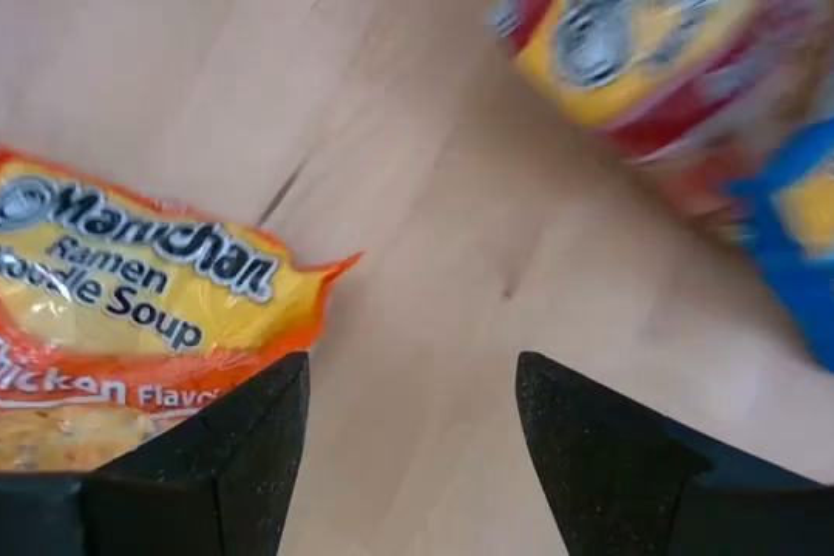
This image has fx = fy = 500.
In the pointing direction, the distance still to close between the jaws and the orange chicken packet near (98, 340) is 0.9 inches.
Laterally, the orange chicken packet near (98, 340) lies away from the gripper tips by 3.2 inches to the left.
